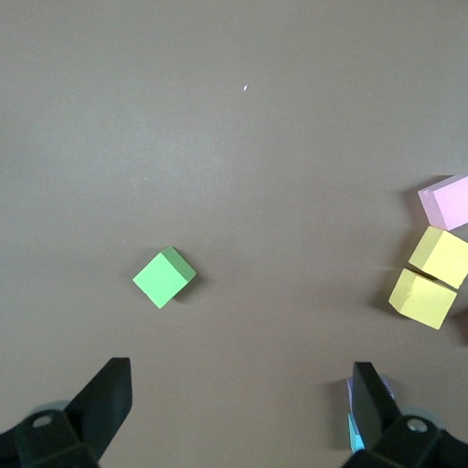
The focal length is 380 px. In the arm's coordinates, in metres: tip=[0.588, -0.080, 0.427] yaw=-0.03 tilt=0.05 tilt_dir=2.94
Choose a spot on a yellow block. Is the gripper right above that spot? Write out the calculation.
Yellow block: at (417, 297)
Going straight down, the gripper lands at: (273, 255)
Error right in the picture ≈ 0.204 m
Error up in the picture ≈ -0.057 m
Picture right, in the arm's axes = (cos(yaw), sin(yaw)) = (cos(-0.03), sin(-0.03)) = (1.000, -0.030)
Picture up, in the arm's axes = (-sin(yaw), cos(yaw)) = (0.030, 1.000)
Move = error right · picture right + error up · picture up = 0.204 · (1.000, -0.030) + (-0.057) · (0.030, 1.000) = (0.202, -0.063) m
New position = tip + move = (0.588, -0.080) + (0.202, -0.063) = (0.790, -0.143) m
Length of the move = √(0.202² + (-0.063)²) = 0.212 m
Lined up (within 0.02 m)? 0.212 ≥ 0.02, so no
